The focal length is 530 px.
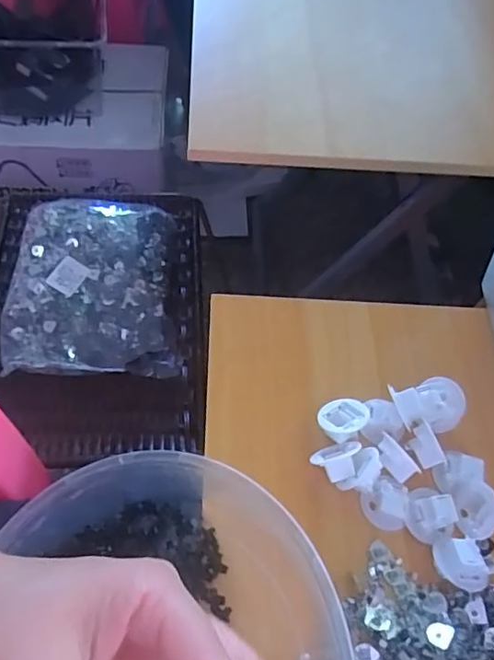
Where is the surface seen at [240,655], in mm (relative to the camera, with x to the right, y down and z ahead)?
(-2, 117, 193)

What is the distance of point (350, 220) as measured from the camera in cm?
118.9

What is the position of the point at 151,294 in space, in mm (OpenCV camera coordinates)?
(-105, -39, 587)

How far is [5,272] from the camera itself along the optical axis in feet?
2.06

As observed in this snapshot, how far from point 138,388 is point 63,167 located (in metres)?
0.53

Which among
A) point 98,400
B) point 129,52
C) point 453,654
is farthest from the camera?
point 129,52

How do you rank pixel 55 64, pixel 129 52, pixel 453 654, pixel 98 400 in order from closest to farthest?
1. pixel 453 654
2. pixel 98 400
3. pixel 55 64
4. pixel 129 52

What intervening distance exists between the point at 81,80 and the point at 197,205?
43.4cm

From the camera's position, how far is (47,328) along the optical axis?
0.55 m

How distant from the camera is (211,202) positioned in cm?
115.6

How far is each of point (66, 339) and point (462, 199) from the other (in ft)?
3.11

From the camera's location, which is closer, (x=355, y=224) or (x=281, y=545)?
(x=281, y=545)

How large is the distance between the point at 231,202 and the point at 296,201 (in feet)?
0.48

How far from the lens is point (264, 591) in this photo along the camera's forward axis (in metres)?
0.29

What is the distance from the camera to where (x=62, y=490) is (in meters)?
0.32

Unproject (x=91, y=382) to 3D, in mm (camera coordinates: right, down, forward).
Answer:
(-157, 53, 540)

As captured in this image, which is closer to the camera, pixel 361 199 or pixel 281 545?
pixel 281 545

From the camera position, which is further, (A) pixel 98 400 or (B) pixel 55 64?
(B) pixel 55 64

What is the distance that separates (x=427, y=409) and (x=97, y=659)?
0.827 ft

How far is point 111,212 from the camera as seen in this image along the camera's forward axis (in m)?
0.61

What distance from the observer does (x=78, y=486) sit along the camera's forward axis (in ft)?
1.04

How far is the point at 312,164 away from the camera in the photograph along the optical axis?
46.8 centimetres

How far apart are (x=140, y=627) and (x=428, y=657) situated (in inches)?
7.47
